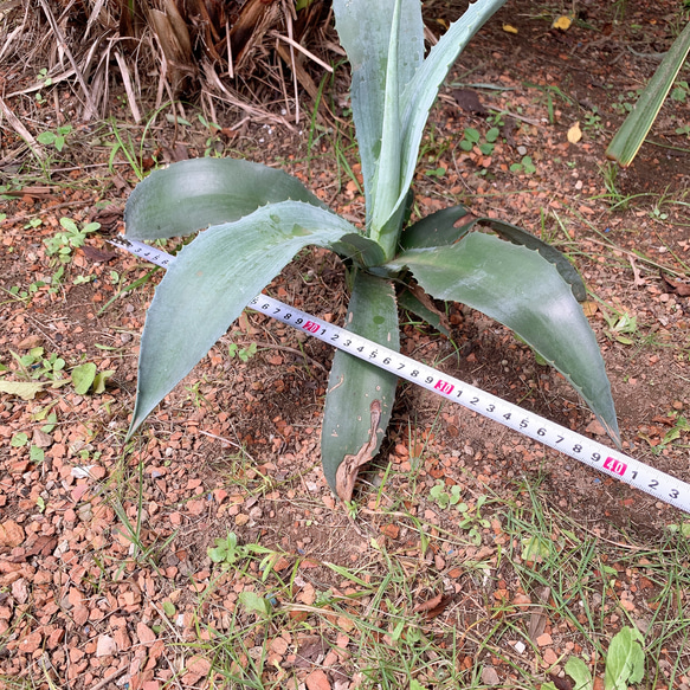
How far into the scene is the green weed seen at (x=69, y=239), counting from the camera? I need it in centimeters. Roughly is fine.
The depth is 71 centimeters.
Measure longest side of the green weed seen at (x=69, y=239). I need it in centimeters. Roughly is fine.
Best guess, 5 centimeters.
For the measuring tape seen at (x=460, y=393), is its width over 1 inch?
nope
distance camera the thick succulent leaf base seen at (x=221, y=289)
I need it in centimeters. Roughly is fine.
The depth is 52 centimeters.
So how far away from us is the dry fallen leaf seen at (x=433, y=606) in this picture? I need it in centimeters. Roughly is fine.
56 centimeters, roughly.
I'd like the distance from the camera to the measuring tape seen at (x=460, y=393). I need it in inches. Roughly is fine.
24 inches from the camera.
